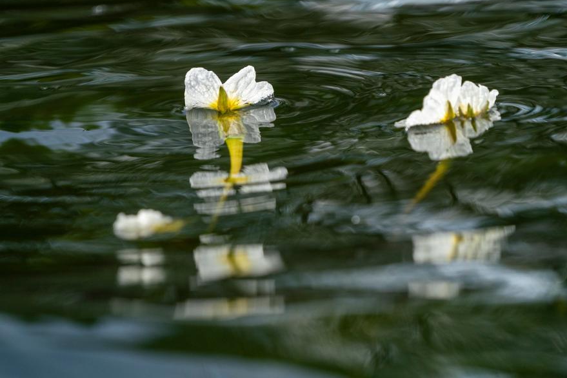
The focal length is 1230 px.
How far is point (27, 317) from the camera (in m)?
0.25
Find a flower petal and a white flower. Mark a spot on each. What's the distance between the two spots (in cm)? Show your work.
Flower petal: pixel (248, 88), depth ≈ 36.3 cm
White flower: pixel (451, 102), depth ≈ 33.5 cm
Gap in the image plane ≈ 5.7 cm
Depth gap = 36.3 - 33.5 = 2.8 cm
Distance = √(gap in the image plane² + depth gap²) = √(5.7² + 2.8²) = 6.4 cm
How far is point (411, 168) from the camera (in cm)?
30.7
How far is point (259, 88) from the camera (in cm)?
36.4
